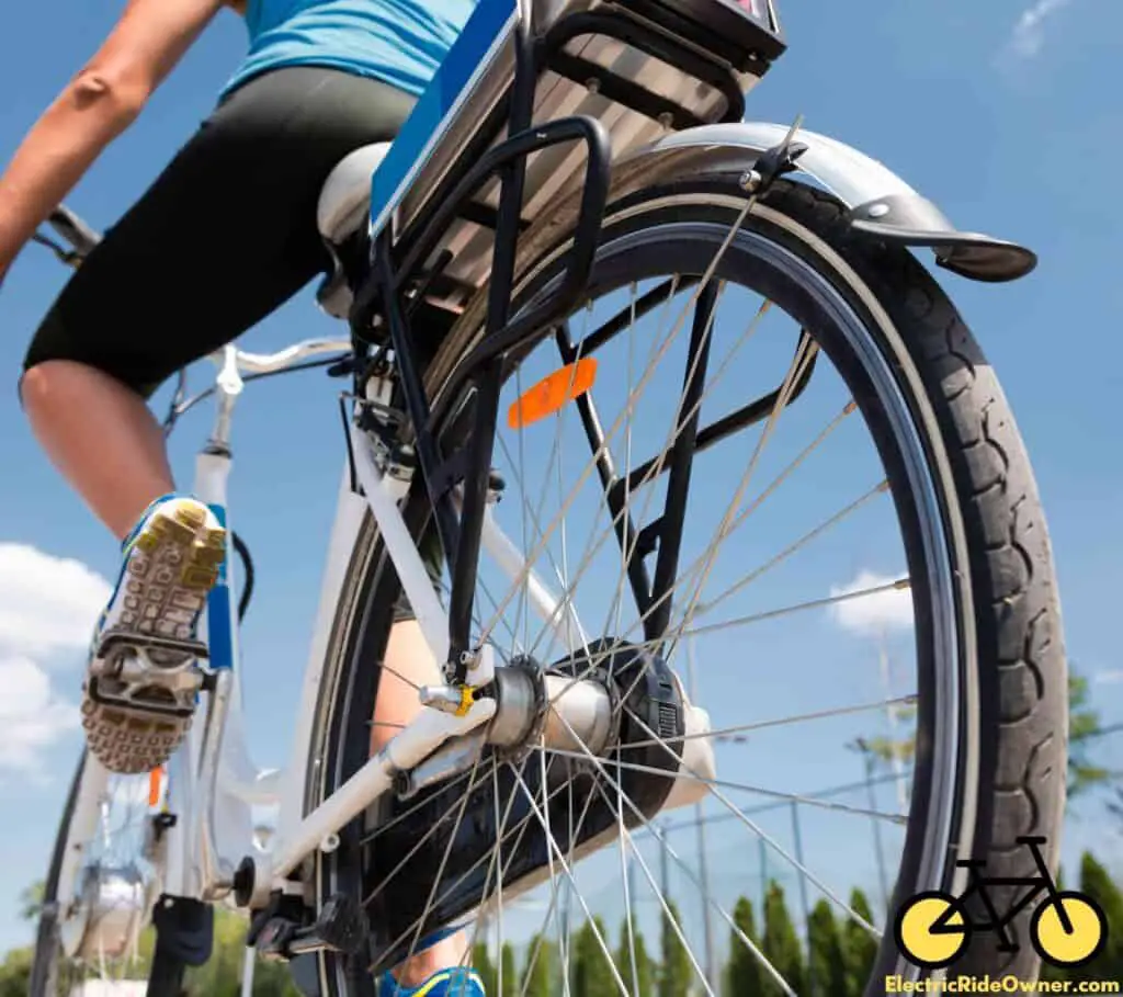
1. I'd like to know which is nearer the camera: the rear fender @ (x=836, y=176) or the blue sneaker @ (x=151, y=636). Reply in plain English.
The nearer to the camera, of the rear fender @ (x=836, y=176) and the blue sneaker @ (x=151, y=636), is the rear fender.
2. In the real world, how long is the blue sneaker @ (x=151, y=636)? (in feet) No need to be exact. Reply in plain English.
At its longest, the blue sneaker @ (x=151, y=636) measures roughly 1 foot.
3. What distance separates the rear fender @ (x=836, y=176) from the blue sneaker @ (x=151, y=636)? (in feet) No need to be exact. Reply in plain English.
The distance of the rear fender @ (x=836, y=176) from the blue sneaker @ (x=151, y=636) is about 3 feet.
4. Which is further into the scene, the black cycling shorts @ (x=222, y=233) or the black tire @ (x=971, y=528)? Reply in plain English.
Of the black cycling shorts @ (x=222, y=233) and the black tire @ (x=971, y=528), the one sitting further away is the black cycling shorts.
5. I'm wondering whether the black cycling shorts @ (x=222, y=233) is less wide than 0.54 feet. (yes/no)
no
